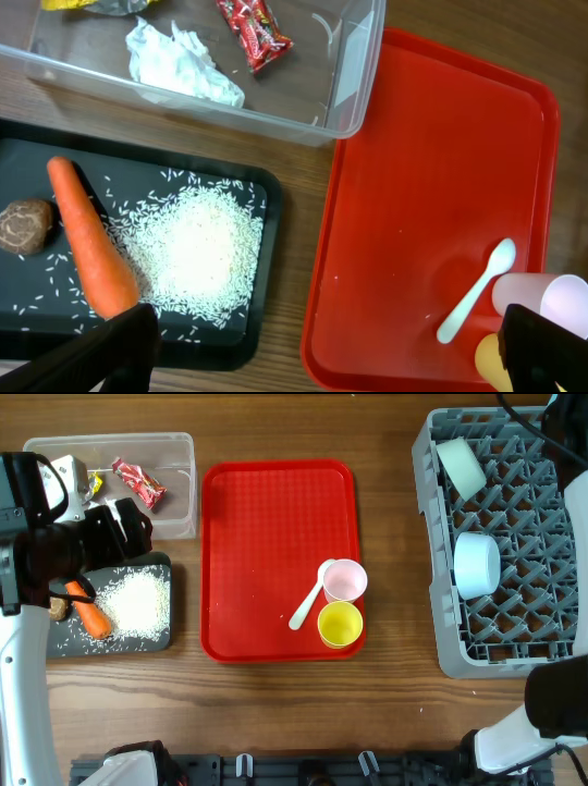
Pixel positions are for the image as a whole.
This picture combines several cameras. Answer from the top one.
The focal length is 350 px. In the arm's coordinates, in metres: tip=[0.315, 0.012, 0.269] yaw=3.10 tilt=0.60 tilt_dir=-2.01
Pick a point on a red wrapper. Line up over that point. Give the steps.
Red wrapper: at (254, 30)
Going straight down, the gripper lands at: (260, 253)
Offset right in the image: about -0.015 m
Offset up in the image: about 0.222 m
Image right, in the arm's axes = (cos(yaw), sin(yaw)) = (cos(3.10), sin(3.10)) = (-0.999, 0.042)
Image up, in the arm's axes = (-sin(yaw), cos(yaw)) = (-0.042, -0.999)
Move = offset right * image right + offset up * image up = -0.015 * (-0.999, 0.042) + 0.222 * (-0.042, -0.999) = (0.006, -0.222) m
Goal = tip + move = (0.315, 0.012) + (0.006, -0.222) = (0.321, -0.210) m
Length of the move = sqrt(0.006^2 + (-0.222)^2) = 0.222 m
Lined up to begin with (within 0.02 m)? 0.222 >= 0.02, so no
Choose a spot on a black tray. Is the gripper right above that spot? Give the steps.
Black tray: at (236, 340)
Going straight down, the gripper lands at: (260, 253)
Offset right in the image: about -0.020 m
Offset up in the image: about -0.086 m
Image right, in the arm's axes = (cos(yaw), sin(yaw)) = (cos(3.10), sin(3.10)) = (-0.999, 0.042)
Image up, in the arm's axes = (-sin(yaw), cos(yaw)) = (-0.042, -0.999)
Move = offset right * image right + offset up * image up = -0.020 * (-0.999, 0.042) + (-0.086) * (-0.042, -0.999) = (0.024, 0.085) m
Goal = tip + move = (0.315, 0.012) + (0.024, 0.085) = (0.339, 0.097) m
Length of the move = sqrt(0.024^2 + 0.085^2) = 0.088 m
Lined up (within 0.02 m)? 0.088 >= 0.02, so no
